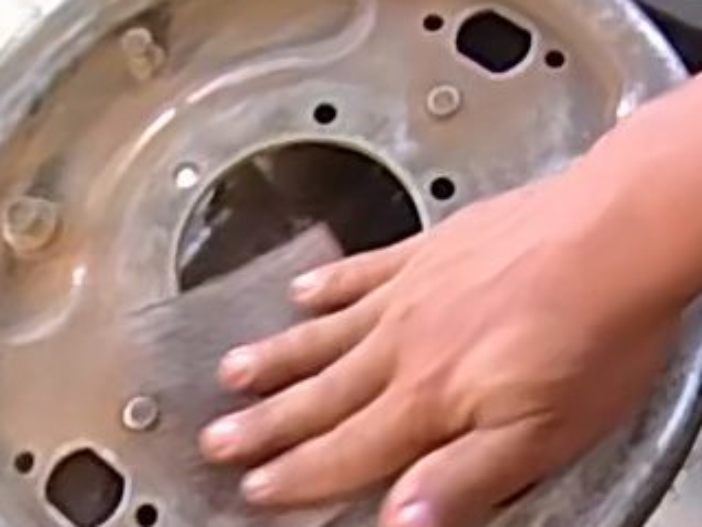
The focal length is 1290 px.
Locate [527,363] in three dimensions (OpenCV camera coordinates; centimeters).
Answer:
(5.1, 2.9, 37.2)

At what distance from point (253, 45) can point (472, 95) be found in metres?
0.094

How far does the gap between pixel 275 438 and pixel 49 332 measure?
0.103m

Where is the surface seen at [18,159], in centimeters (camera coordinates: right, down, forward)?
(-12.7, -4.0, 51.1)

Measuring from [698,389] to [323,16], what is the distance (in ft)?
0.688

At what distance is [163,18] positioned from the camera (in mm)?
526

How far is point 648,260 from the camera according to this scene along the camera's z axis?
36.4cm

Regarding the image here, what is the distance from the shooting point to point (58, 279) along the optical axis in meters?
0.499

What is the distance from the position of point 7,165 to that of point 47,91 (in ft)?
0.107

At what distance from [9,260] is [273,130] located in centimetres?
11.1

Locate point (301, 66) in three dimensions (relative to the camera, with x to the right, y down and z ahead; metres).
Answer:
(-0.019, -0.076, 0.504)

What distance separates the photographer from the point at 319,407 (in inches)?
16.95

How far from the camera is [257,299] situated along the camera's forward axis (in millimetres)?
476

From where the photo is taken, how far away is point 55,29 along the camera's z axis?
51.3cm

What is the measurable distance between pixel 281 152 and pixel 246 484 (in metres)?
0.131

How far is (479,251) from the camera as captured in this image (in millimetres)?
397

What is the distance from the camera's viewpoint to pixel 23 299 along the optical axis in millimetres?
501

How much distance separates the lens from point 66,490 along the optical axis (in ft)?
1.527
